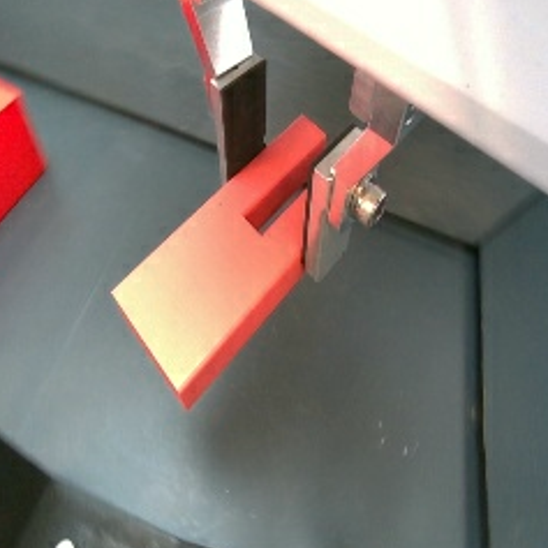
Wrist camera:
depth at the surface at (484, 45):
2.4 in
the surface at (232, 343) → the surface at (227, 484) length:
3.8 in
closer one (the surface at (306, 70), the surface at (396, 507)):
the surface at (396, 507)
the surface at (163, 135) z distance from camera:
12.1 in
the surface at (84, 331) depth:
8.7 in
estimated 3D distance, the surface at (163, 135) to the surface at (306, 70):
5.0 in
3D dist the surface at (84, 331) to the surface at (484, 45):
9.0 in
